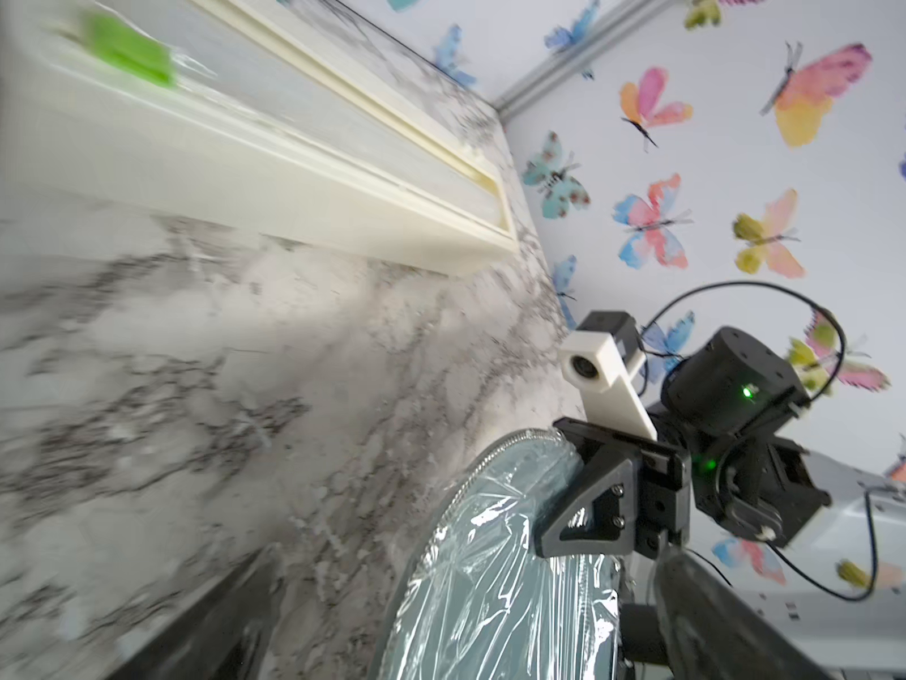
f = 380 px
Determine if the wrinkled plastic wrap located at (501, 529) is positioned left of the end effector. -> No
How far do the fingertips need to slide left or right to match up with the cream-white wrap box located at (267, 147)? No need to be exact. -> 9 cm left
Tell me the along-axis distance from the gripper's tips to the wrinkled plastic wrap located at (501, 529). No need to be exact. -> 6 cm
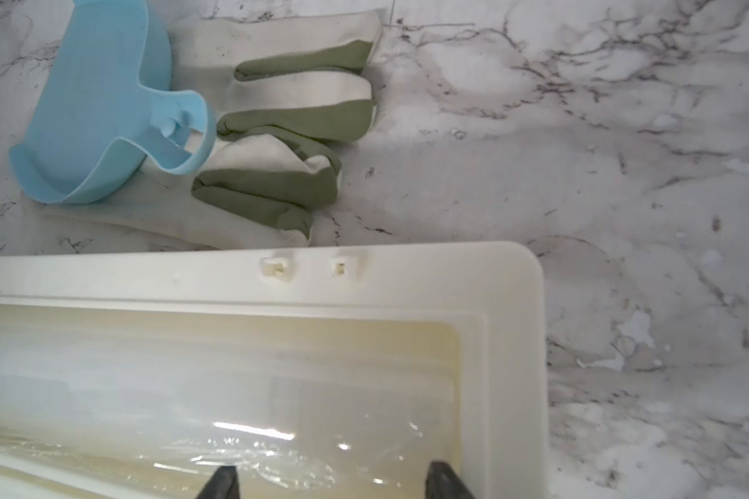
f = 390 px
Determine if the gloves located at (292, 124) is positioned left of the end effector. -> Yes
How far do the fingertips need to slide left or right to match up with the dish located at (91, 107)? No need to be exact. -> 16 cm left
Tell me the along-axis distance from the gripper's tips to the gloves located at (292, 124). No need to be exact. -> 15 cm
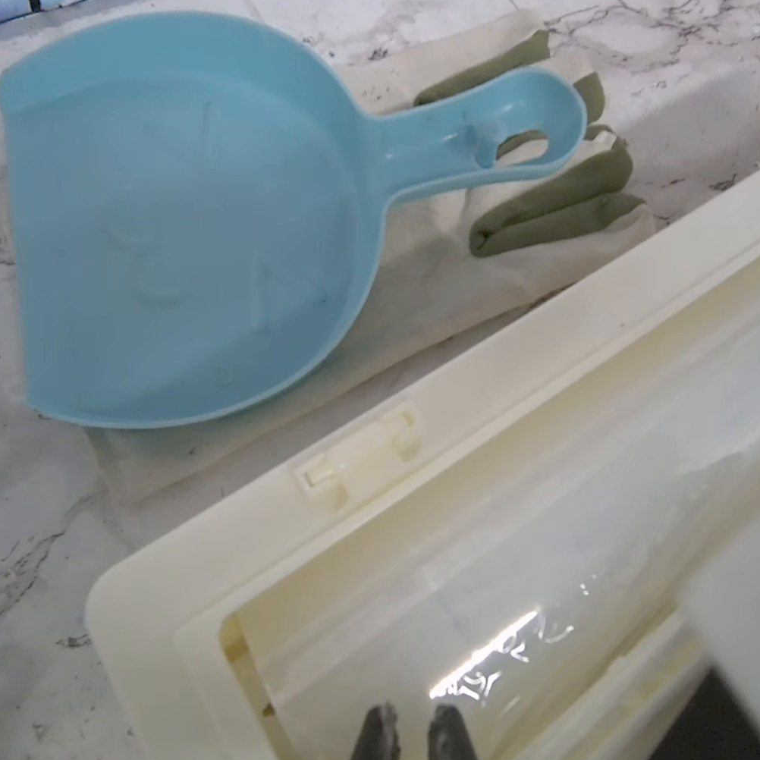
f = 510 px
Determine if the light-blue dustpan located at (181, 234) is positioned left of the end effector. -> Yes
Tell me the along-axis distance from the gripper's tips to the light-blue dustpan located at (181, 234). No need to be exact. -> 14 cm
